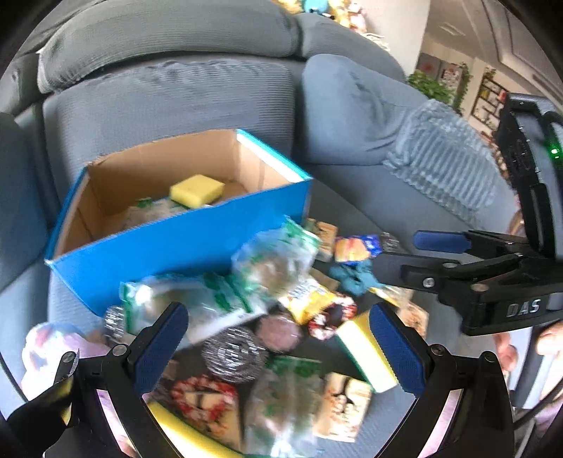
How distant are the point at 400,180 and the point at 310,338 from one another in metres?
0.629

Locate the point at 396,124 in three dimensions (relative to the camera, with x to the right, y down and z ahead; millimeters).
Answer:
(411, -406, 604)

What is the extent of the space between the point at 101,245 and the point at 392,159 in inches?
30.78

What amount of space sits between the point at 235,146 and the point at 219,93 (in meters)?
0.117

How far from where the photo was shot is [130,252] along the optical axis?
0.171m

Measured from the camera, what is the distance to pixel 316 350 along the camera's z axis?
219 millimetres

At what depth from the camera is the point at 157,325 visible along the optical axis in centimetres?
7.6

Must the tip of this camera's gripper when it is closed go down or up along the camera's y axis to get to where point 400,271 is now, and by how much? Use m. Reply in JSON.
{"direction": "up", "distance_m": 0.019}

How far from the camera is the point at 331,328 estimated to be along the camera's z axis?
0.236 meters

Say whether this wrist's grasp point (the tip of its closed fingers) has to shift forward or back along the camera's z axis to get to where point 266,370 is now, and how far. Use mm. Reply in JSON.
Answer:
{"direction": "forward", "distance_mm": 55}

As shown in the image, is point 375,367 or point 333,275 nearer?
point 375,367

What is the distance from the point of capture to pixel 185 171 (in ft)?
1.242

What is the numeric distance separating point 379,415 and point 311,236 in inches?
9.23

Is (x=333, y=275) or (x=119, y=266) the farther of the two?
(x=333, y=275)

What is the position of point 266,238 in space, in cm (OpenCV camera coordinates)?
(-1.4, -0.3, 24.9)

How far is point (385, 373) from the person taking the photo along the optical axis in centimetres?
16.9

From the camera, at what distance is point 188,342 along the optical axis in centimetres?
19.8

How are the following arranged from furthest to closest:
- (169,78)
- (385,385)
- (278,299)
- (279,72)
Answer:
(279,72) > (169,78) > (278,299) > (385,385)

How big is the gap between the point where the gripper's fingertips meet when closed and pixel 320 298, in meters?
0.126

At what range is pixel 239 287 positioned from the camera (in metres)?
0.240

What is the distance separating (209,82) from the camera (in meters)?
0.319

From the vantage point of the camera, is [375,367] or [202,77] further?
[202,77]

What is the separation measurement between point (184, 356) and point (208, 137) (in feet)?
1.186

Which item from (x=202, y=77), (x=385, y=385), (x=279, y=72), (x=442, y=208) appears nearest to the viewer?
(x=385, y=385)

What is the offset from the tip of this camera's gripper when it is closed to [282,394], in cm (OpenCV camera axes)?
(0.3, 9.9, 2.5)

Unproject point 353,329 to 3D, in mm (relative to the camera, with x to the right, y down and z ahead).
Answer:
(78, 93, 205)

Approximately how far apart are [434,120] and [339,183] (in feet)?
1.826
